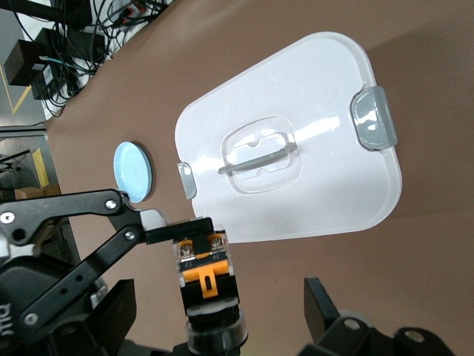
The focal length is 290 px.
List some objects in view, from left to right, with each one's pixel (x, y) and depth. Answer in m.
black power adapter: [24, 62], 1.016 m
black power adapter: [49, 81], 1.078 m
black power adapter: [79, 44], 0.898 m
light blue round lid: [132, 167], 0.835 m
white plastic storage box: [300, 142], 0.354 m

